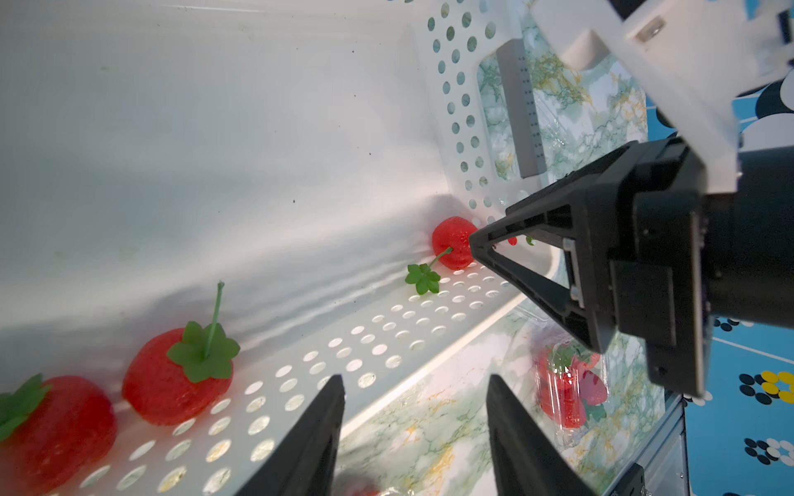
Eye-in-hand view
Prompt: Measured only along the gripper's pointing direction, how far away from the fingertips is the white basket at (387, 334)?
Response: 6.2 cm

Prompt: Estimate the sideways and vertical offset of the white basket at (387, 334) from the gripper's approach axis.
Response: left 1.3 cm / down 3.8 cm

